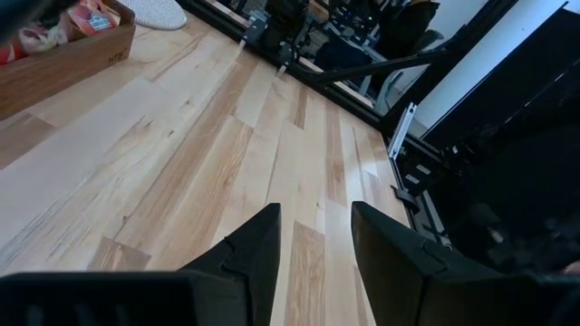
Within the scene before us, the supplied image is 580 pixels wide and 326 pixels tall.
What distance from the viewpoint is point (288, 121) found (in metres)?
0.541

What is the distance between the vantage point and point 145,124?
34.4 cm

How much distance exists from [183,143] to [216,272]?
0.324 metres

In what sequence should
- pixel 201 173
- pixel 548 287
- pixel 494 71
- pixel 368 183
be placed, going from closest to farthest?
pixel 548 287
pixel 201 173
pixel 368 183
pixel 494 71

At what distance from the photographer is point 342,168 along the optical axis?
52.9 centimetres

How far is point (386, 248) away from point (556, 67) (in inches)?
104.82

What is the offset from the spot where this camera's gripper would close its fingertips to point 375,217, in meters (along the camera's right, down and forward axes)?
(0.016, -0.003, -0.020)

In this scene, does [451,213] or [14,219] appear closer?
[14,219]

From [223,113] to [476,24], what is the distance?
0.550 metres

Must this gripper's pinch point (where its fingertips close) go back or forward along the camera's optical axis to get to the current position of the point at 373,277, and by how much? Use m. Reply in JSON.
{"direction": "back", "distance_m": 0.024}

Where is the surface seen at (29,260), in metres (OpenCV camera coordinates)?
(-0.180, 0.065, 0.200)

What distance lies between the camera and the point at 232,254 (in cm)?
6.8

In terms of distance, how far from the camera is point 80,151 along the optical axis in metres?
0.275

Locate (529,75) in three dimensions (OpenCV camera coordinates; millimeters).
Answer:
(1720, -653, 2099)

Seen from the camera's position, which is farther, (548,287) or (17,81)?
(17,81)

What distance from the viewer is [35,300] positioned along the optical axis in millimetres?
35

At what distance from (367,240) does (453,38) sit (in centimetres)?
71.3

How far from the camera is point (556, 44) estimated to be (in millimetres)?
2026

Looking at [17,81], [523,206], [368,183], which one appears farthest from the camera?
[523,206]

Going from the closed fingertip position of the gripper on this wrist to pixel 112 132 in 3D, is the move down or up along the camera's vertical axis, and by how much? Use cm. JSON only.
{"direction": "up", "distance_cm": 5.4}

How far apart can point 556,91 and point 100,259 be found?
260.8 centimetres

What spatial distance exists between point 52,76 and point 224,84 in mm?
257

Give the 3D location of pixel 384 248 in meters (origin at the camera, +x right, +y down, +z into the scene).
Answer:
(0.025, 0.022, 0.077)

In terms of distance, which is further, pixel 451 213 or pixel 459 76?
pixel 459 76

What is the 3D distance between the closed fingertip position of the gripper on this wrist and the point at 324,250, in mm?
268

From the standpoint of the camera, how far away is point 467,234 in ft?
7.143

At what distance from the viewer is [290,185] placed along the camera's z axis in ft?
1.358
